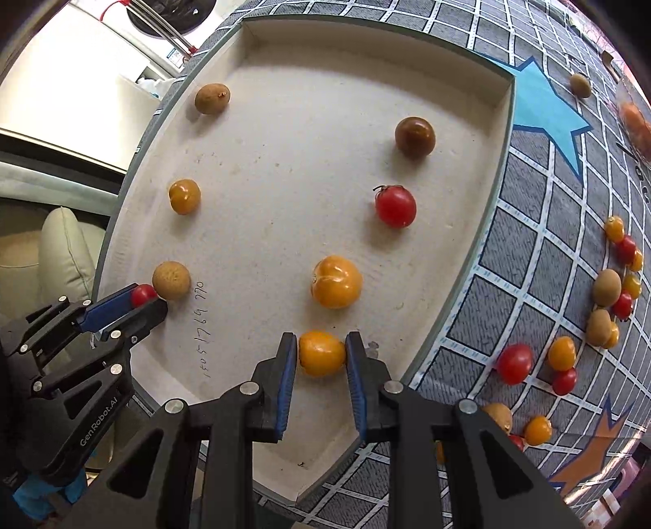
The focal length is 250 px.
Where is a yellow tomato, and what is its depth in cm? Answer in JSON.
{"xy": [335, 287], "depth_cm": 10.5}
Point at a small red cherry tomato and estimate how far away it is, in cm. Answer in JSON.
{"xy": [394, 202], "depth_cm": 10.6}
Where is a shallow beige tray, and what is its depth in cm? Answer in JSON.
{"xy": [288, 168], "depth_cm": 13.3}
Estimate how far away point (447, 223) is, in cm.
11.6
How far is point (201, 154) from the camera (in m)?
0.148
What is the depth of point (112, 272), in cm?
14.7
